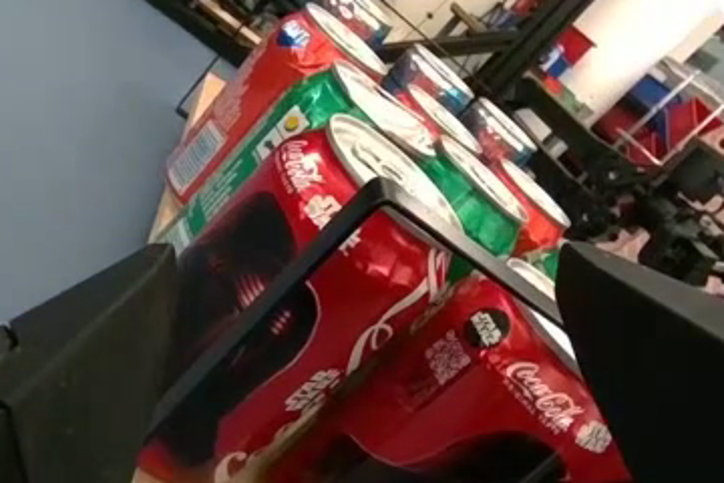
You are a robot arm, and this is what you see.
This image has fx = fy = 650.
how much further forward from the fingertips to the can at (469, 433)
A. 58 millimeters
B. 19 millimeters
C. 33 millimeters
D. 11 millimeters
A. 58 millimeters
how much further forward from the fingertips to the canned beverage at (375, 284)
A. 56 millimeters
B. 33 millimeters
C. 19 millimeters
A. 56 millimeters
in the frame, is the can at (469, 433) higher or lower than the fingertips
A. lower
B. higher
A. lower
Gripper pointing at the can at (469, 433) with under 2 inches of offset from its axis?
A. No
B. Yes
A. No
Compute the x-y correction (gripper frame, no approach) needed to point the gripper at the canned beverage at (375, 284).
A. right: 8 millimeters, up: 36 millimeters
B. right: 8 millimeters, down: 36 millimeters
B. right: 8 millimeters, down: 36 millimeters
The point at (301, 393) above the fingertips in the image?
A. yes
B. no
B. no
